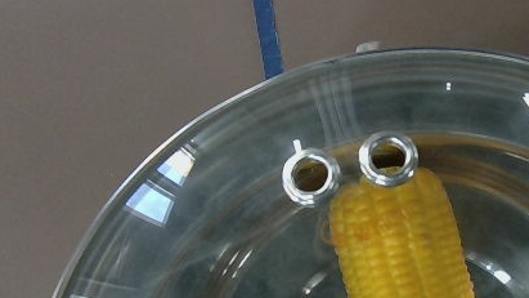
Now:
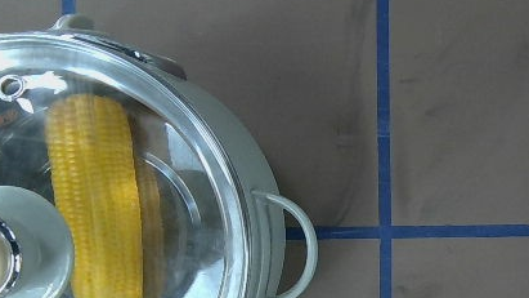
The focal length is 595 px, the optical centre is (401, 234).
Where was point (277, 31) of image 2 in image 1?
out of view
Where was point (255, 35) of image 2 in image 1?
out of view
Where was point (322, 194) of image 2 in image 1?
out of view
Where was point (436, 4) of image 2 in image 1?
out of view
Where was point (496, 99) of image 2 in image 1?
out of view
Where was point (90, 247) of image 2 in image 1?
out of view
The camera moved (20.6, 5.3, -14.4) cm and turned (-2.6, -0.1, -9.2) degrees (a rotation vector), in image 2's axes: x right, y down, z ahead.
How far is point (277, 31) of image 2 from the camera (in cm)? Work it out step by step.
Same point in image 1: out of view, so can't triangulate
Estimated depth ≈ 46.4 cm
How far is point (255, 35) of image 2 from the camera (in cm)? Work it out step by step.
Same point in image 1: out of view, so can't triangulate
Estimated depth ≈ 46.4 cm
